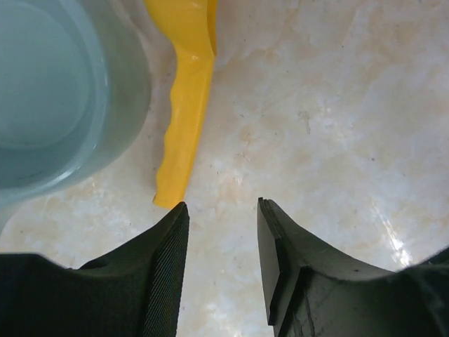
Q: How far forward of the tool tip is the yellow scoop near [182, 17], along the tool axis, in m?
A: 0.080 metres
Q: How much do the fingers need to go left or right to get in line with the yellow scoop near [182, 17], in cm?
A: left: 2.3 centimetres
